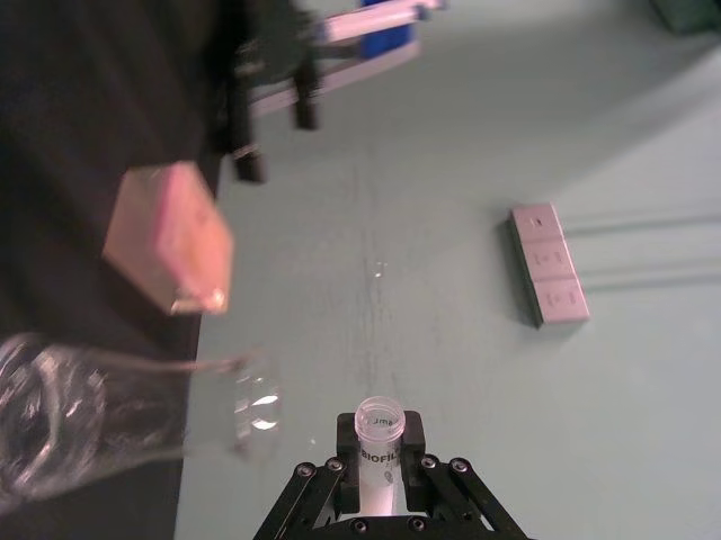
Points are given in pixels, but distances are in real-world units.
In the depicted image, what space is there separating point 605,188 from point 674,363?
0.383 meters

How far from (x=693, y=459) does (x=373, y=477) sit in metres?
0.790

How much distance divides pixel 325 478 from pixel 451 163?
94.7cm

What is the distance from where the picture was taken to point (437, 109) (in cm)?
107.6

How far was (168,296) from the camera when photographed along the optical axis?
0.375 m

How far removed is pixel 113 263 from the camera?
331 millimetres

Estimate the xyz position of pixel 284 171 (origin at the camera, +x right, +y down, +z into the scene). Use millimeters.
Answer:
(-171, -228, 1020)

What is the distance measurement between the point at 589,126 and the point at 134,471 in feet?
3.610

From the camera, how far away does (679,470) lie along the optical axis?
0.690 m

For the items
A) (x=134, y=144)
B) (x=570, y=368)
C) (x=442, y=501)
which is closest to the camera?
(x=442, y=501)

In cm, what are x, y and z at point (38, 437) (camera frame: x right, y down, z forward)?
(-17.9, 9.3, 24.5)

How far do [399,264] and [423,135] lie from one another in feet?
1.143

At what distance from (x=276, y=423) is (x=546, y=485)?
452 millimetres

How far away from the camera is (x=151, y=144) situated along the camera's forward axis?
0.402 m

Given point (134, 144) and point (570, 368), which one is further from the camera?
point (570, 368)

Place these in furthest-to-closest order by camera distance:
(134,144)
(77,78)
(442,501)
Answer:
(134,144)
(77,78)
(442,501)

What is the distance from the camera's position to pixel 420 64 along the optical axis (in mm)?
1153

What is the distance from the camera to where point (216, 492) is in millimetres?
729

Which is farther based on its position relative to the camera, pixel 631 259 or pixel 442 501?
pixel 631 259

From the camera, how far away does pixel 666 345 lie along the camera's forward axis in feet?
2.561

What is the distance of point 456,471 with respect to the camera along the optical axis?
0.428 ft

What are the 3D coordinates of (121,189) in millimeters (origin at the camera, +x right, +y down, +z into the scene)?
(-187, -64, 347)

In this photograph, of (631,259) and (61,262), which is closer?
(61,262)
